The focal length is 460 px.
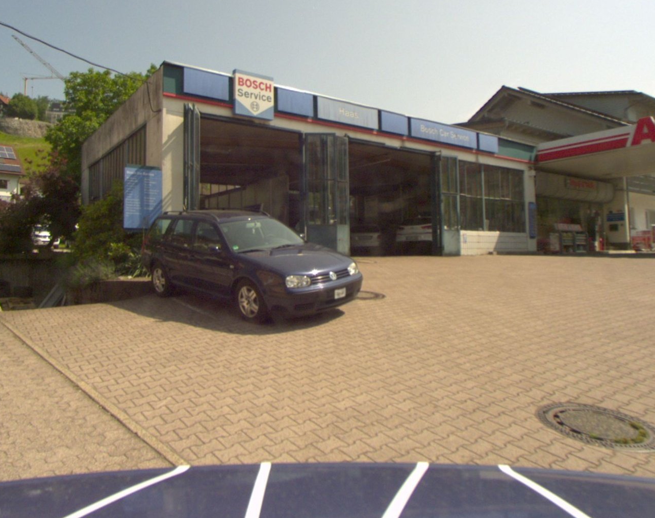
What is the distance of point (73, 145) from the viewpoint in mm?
39653

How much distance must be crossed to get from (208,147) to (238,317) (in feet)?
34.0

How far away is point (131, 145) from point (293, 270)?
9.18m

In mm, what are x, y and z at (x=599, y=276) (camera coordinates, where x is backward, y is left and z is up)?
(-12575, -6566, -375)

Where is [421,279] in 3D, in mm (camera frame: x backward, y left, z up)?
(-11097, -2027, -457)

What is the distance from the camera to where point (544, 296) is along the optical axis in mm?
9691

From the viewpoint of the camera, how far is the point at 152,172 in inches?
416

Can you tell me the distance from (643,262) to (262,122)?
1173 centimetres

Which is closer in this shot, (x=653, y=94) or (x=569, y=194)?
(x=569, y=194)

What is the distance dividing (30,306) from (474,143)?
18.0 m

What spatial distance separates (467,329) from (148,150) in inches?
354

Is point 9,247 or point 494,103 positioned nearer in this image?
point 9,247

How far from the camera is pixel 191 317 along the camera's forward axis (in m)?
7.03

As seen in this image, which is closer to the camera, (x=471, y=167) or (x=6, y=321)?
(x=6, y=321)

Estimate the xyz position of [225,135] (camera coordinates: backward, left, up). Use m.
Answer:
(-14.40, 3.39, 3.97)

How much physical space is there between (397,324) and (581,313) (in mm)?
3254

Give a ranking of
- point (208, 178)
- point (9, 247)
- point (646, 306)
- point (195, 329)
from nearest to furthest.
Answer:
point (195, 329) < point (646, 306) < point (9, 247) < point (208, 178)

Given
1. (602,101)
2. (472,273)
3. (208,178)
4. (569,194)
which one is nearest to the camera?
(472,273)

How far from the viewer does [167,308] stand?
7.74 meters

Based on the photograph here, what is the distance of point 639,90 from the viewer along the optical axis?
27523 millimetres

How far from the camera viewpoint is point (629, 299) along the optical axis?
961cm

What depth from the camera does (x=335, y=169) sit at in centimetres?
1391

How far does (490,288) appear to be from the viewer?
10.3 metres
